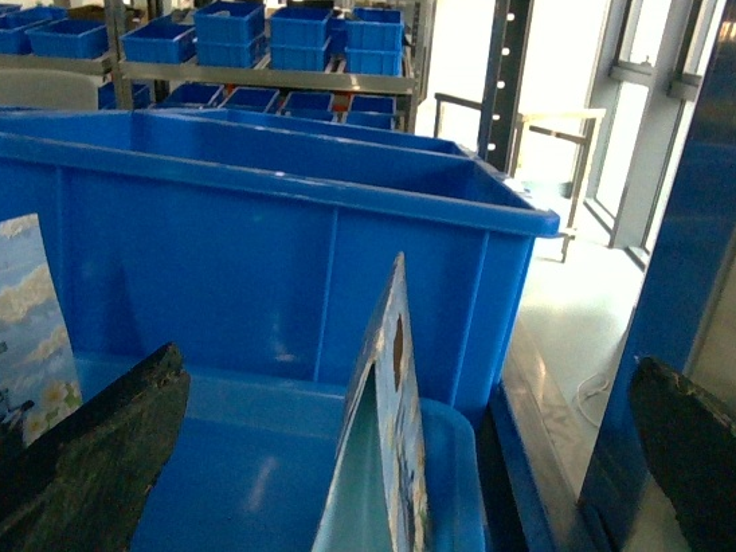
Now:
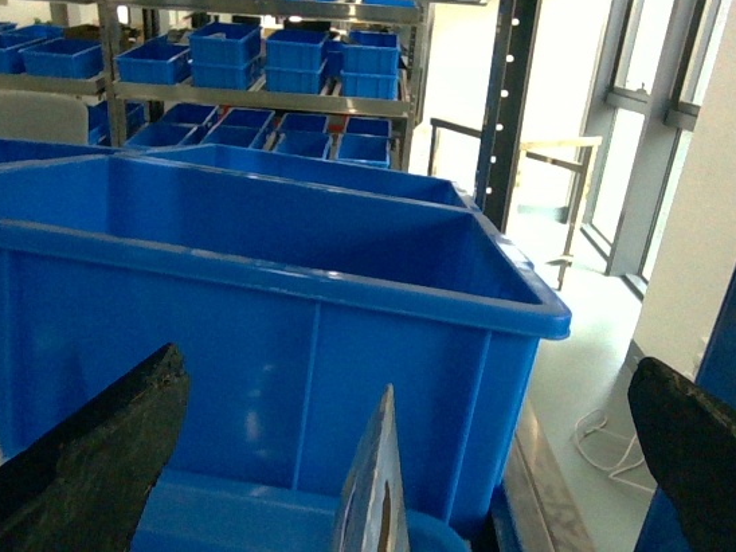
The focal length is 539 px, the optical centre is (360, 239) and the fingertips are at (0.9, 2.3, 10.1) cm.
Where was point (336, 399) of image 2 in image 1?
[352, 300]
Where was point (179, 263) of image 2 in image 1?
[210, 176]
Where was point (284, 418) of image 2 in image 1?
[305, 319]
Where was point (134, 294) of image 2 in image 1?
[171, 207]
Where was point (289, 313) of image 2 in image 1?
[310, 220]
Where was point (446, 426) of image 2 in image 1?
[450, 320]
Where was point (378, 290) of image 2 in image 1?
[389, 196]
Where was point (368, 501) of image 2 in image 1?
[381, 327]
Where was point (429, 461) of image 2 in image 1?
[434, 353]
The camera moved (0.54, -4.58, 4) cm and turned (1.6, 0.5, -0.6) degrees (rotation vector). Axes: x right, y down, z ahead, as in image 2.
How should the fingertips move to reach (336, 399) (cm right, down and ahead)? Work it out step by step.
Match in image 1: (352, 300)
Lens distortion: small
Corrected for the turn = (352, 300) rotated by (-1.6, -0.5, 0.6) degrees = (347, 315)
Shift in y = 315 - 399 = -84 px
Pixels from centre = 315 - 239 = 76 px
Depth = (focal length * move down - pixels from centre * move ahead) / shift = (539 * (-4.58) - 76 * 4) / (-84) = (-2468.62 - 304) / (-84) = -2772.62 / (-84) = 33.0 cm
Right of the camera = (x - centre x) * depth / focal length = (336 - 360) * 33.0 / 539 = -1.5 cm
Down from the camera = (y - centre y) * depth / focal length = (399 - 239) * 33.0 / 539 = 9.8 cm
From the fingertips = (right, down, depth) - fingertips = (-1.5, 9.8, 33.0) - (0.9, 2.3, 10.1) = (-2.4, 7.5, 22.9) cm
Would the fingertips close on that exact spot? no
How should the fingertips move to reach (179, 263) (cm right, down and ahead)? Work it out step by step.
Match in image 1: (210, 176)
Lens distortion: small
Corrected for the turn = (210, 176) rotated by (-1.6, -0.5, 0.6) degrees = (206, 189)
Shift in y = 189 - 263 = -74 px
Pixels from centre = 189 - 239 = -50 px
Depth = (focal length * move down - pixels from centre * move ahead) / shift = (539 * (-4.58) - (-50) * 4) / (-74) = (-2468.62 - (-200)) / (-74) = -2268.62 / (-74) = 30.7 cm
Right of the camera = (x - centre x) * depth / focal length = (179 - 360) * 30.7 / 539 = -10.3 cm
Down from the camera = (y - centre y) * depth / focal length = (263 - 239) * 30.7 / 539 = 1.4 cm
From the fingertips = (right, down, depth) - fingertips = (-10.3, 1.4, 30.7) - (0.9, 2.3, 10.1) = (-11.2, -0.9, 20.6) cm
Would the fingertips close on that exact spot? no
